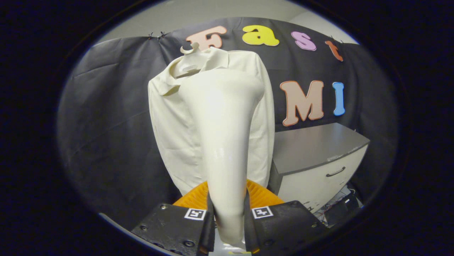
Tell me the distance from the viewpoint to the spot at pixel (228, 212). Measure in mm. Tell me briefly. The spot at pixel (228, 212) appears at a camera distance of 75 millimetres.
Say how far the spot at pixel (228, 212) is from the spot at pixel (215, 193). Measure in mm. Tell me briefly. Straight-line distance, the spot at pixel (228, 212) to the spot at pixel (215, 193): 24 millimetres.
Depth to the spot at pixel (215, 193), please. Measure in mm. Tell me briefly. In camera coordinates, the spot at pixel (215, 193) has a depth of 79 millimetres.
